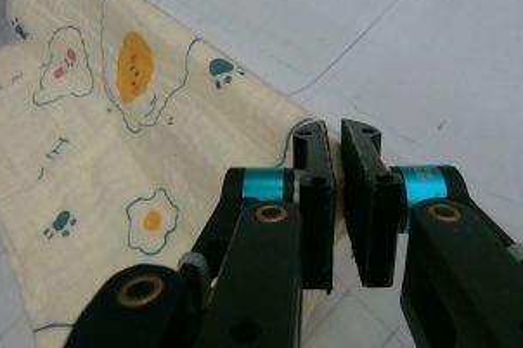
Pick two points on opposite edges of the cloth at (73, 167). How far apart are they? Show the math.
Physical span ≈ 14.0 cm
Endpoints: (9, 253), (181, 25)
Apparent span = √((181 − 9)² + (253 − 25)²) = 286 px
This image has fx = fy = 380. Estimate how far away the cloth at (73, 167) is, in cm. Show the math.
Distance = focal length × physical span / apparent span = 380 × 14.0 / 286 = 18.6 cm
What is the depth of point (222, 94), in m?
0.150
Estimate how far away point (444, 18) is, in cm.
17.6
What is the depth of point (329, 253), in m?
0.079
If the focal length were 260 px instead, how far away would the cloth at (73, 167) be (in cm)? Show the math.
Distance = focal length × physical span / apparent span = 260 × 14.0 / 286 = 12.7 cm
